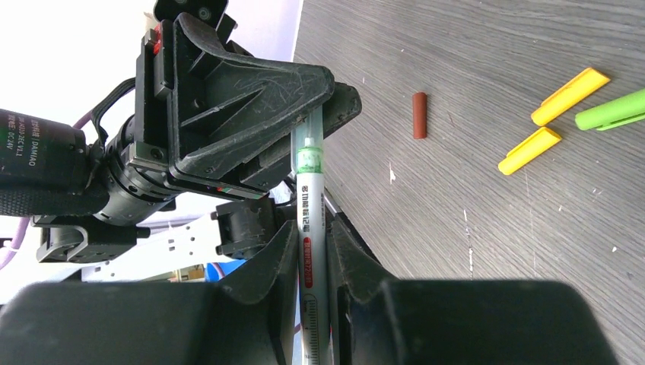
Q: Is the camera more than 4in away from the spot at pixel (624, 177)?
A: yes
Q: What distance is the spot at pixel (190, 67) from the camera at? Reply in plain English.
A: That's 7in.
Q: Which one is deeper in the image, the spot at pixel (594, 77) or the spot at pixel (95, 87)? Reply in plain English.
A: I think the spot at pixel (95, 87).
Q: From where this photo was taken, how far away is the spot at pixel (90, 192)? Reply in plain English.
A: Roughly 8in from the viewpoint.
